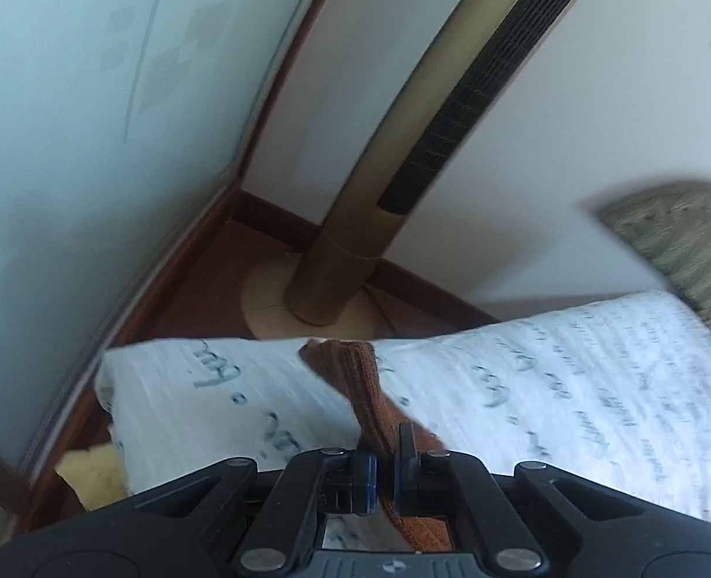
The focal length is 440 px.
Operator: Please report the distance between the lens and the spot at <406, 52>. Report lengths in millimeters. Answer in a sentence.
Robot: The z-distance from the camera to the spot at <406, 52> is 744 millimeters.
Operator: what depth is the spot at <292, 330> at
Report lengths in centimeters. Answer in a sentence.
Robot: From where the picture was taken, the spot at <292, 330> is about 92.5 centimeters away.
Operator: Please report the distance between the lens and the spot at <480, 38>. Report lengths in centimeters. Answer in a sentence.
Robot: In camera coordinates, the spot at <480, 38> has a depth of 50.3 centimeters.
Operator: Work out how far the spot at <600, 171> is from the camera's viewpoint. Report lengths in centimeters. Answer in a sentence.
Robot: Relative to the camera, the spot at <600, 171> sits at a depth of 81.3 centimeters.
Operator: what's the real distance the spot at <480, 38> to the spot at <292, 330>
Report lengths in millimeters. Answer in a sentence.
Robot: Going straight from the spot at <480, 38> to the spot at <292, 330> covers 671 millimeters.
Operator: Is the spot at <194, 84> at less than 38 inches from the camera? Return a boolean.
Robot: true
